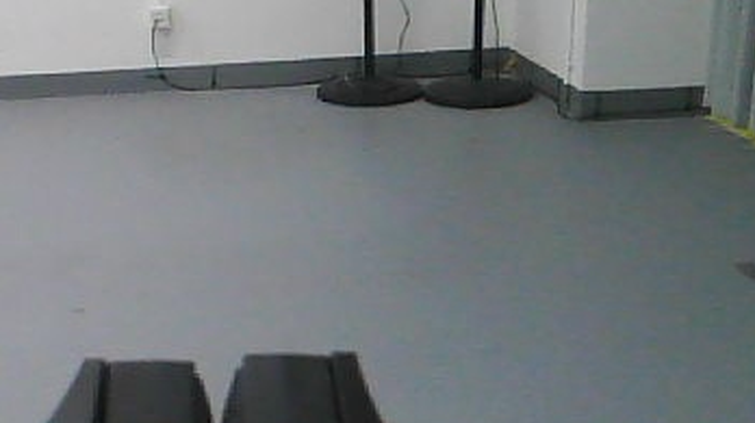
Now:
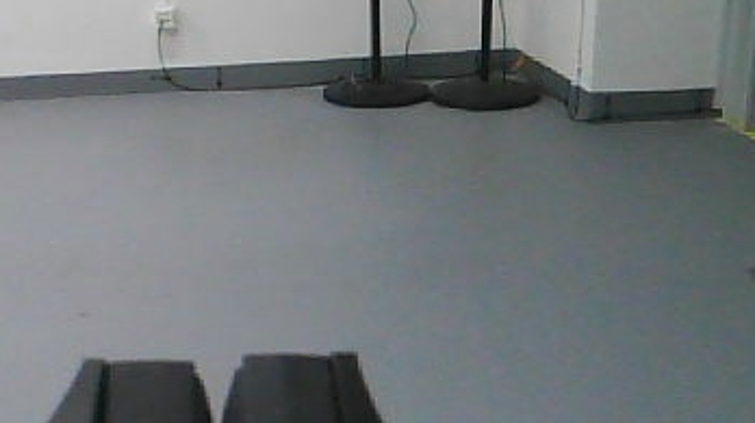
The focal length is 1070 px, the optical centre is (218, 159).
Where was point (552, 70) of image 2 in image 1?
[544, 69]
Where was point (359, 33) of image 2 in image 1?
[351, 32]
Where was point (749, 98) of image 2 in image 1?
[738, 96]
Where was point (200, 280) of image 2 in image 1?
[194, 277]
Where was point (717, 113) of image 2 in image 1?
[706, 111]
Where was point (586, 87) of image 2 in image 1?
[577, 86]
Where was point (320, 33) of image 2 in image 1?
[312, 32]
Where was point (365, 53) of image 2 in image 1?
[358, 52]
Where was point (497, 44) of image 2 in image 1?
[489, 43]
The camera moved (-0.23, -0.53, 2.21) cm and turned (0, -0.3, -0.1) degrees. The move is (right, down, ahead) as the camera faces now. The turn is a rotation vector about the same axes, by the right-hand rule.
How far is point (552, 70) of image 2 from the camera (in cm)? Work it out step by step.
Same point in image 1: (544, 69)
Lens distortion: small
Corrected for the turn = (544, 69) rotated by (0, 0.3, 0.1) degrees = (550, 69)
Shift in x = 550 - 552 = -2 px, too small to triangulate
Depth ≈ 386.2 cm
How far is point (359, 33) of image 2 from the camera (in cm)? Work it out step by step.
Same point in image 1: (351, 32)
Lens distortion: small
Corrected for the turn = (351, 32) rotated by (0, 0.3, 0.1) degrees = (357, 32)
Shift in x = 357 - 359 = -2 px, too small to triangulate
Depth ≈ 421.5 cm
